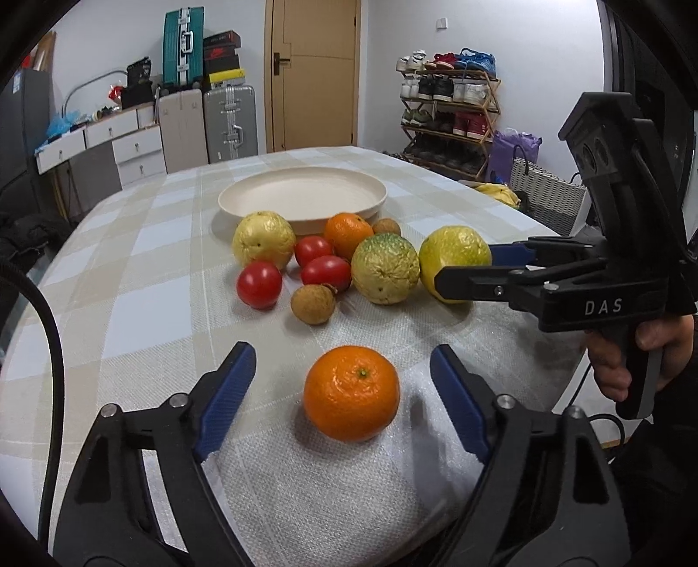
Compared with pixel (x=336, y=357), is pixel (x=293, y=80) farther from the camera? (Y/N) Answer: Y
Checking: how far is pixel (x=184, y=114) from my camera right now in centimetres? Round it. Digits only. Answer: 135
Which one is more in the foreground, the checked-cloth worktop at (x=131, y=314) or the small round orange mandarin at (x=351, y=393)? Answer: small round orange mandarin
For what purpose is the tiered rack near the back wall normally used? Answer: Storing shoes
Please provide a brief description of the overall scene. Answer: A table covered with a checked cloth holds an assortment of produce and a pale, empty-looking round dish. A black gripper is positioned around an orange fruit in the foreground, while a person's hand holds a similar device on the right. Suitcases, a wooden door and a rack of footwear are visible in the background.
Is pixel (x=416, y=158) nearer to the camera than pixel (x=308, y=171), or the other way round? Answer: pixel (x=308, y=171)
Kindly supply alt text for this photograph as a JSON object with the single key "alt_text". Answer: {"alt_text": "A black gripper with blue pads around an orange fruit on a cloth-covered table, with other produce and a round dish behind it."}
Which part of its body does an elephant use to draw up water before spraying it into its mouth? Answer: An elephant uses its trunk to draw up water.
